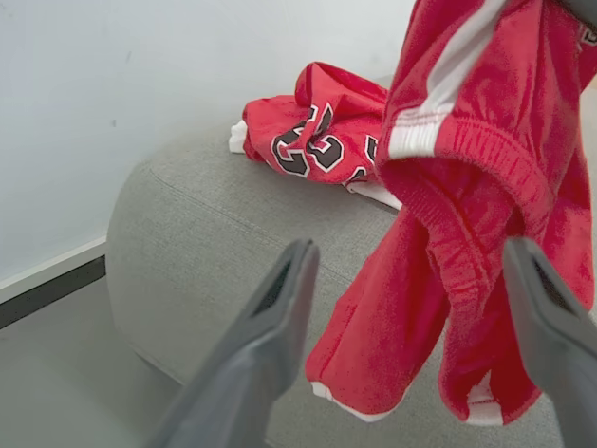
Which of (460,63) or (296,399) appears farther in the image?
(296,399)

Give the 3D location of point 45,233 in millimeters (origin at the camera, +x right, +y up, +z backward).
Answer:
(-347, -12, -725)

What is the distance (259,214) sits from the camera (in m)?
0.45

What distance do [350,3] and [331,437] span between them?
904 millimetres

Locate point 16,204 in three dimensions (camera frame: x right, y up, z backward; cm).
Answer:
(-35.8, 2.6, -67.5)

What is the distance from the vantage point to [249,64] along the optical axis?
87.1 cm

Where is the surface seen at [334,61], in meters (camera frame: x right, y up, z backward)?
(0.083, 0.373, -1.058)

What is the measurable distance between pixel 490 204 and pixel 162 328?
44.0 centimetres

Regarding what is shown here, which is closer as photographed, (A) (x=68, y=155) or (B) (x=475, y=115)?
(B) (x=475, y=115)

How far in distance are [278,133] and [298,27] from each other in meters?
0.59

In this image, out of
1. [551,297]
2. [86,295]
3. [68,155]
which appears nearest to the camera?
[551,297]

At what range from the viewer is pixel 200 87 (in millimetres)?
819

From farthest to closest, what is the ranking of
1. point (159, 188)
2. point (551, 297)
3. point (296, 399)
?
point (159, 188) → point (296, 399) → point (551, 297)

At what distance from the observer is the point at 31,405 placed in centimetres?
63.9

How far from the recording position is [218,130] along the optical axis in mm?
563

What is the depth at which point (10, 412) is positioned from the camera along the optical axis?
629mm

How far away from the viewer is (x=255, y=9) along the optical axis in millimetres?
829

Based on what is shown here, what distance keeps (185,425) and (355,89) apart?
0.42m

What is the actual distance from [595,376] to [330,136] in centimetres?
34.1

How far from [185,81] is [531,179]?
727mm

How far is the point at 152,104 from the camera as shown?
76.4 centimetres

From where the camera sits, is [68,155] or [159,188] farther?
[68,155]

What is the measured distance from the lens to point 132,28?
0.69 metres
